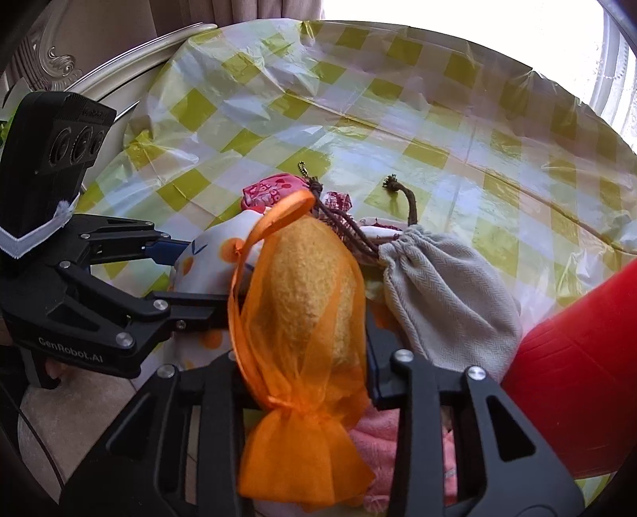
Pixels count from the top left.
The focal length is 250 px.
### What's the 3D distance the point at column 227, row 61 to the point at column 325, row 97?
18.0 cm

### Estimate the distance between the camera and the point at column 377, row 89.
35.2 cm

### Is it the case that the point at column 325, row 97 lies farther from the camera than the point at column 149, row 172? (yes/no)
yes

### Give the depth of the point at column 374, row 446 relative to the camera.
9.0 cm

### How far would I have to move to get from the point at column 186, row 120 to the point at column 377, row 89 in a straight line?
31.6 cm

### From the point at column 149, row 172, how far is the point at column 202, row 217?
12.5 cm

